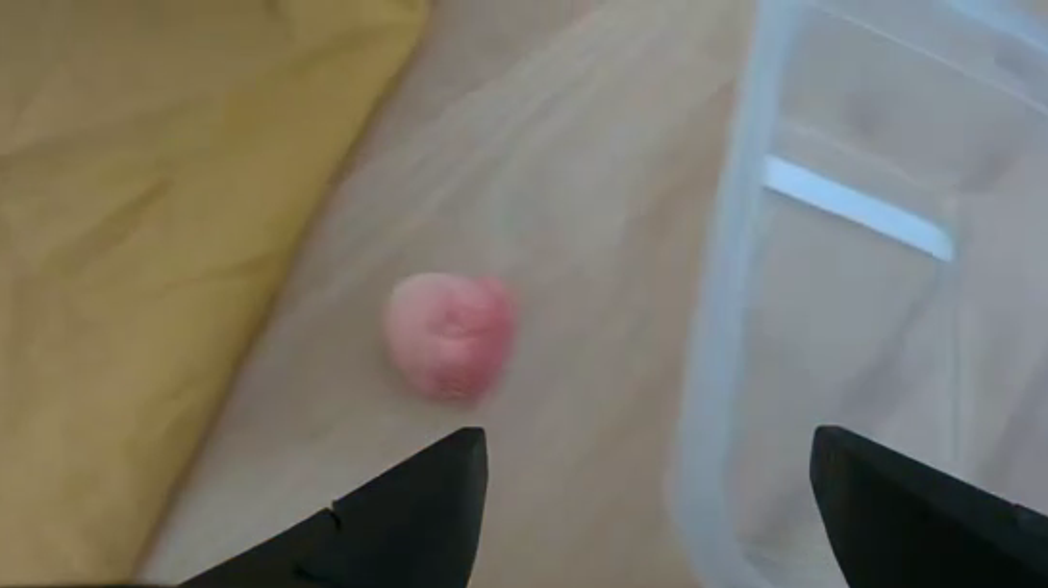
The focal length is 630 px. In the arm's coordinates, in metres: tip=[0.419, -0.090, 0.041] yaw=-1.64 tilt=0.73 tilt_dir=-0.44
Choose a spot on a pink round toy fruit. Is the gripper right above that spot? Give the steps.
Pink round toy fruit: pixel (450, 325)
Spot straight below the gripper: (583, 487)
Gap right in the picture ≈ -0.034 m
Gap up in the picture ≈ 0.033 m
Picture right, in the arm's axes = (cos(yaw), sin(yaw)) = (cos(-1.64), sin(-1.64)) = (-0.069, -0.998)
Picture up, in the arm's axes = (-sin(yaw), cos(yaw)) = (0.998, -0.069)
Move = gap right * picture right + gap up * picture up = -0.034 * (-0.069, -0.998) + 0.033 * (0.998, -0.069) = (0.035, 0.032) m
New position = tip + move = (0.419, -0.090) + (0.035, 0.032) = (0.454, -0.058) m
Length of the move = sqrt(0.035^2 + 0.032^2) = 0.047 m
Lined up (within 0.02 m)? 0.047 >= 0.02, so no
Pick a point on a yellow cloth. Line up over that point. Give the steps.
Yellow cloth: pixel (174, 108)
Spot straight below the gripper: (583, 487)
Gap right in the picture ≈ -0.103 m
Gap up in the picture ≈ 0.086 m
Picture right, in the arm's axes = (cos(yaw), sin(yaw)) = (cos(-1.64), sin(-1.64)) = (-0.069, -0.998)
Picture up, in the arm's axes = (-sin(yaw), cos(yaw)) = (0.998, -0.069)
Move = gap right * picture right + gap up * picture up = -0.103 * (-0.069, -0.998) + 0.086 * (0.998, -0.069) = (0.093, 0.097) m
New position = tip + move = (0.419, -0.090) + (0.093, 0.097) = (0.512, 0.007) m
Length of the move = sqrt(0.093^2 + 0.097^2) = 0.134 m
Lined up before moving (within 0.02 m)? 0.134 >= 0.02, so no
